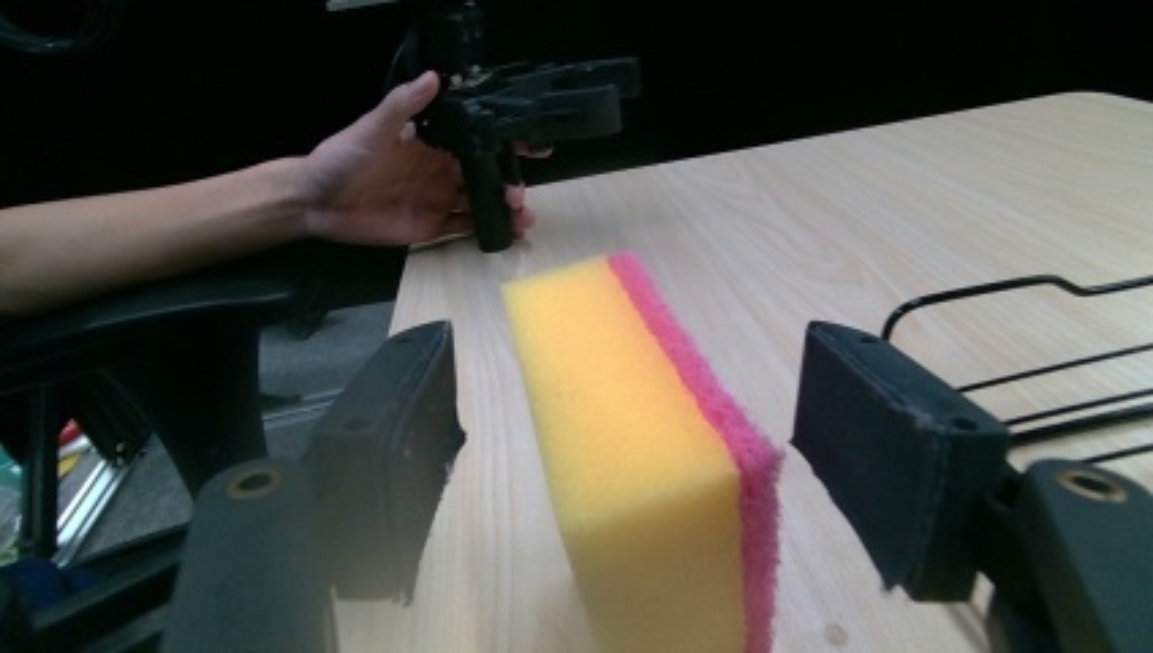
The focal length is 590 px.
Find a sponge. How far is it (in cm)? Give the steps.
Pixel: (640, 439)
Edges: (551, 486), (763, 435)
Span in pixels = sqrt((763 - 551)^2 + (486 - 435)^2) = 218 px
True span: about 3.1 cm
Depth = focal length * true span / span in pixels = 590 * 3.1 / 218 = 8.4 cm
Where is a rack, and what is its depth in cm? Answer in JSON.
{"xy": [1034, 357], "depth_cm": 24.4}
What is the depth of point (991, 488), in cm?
7.0
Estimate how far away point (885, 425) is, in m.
0.078
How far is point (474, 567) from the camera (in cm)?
19.8
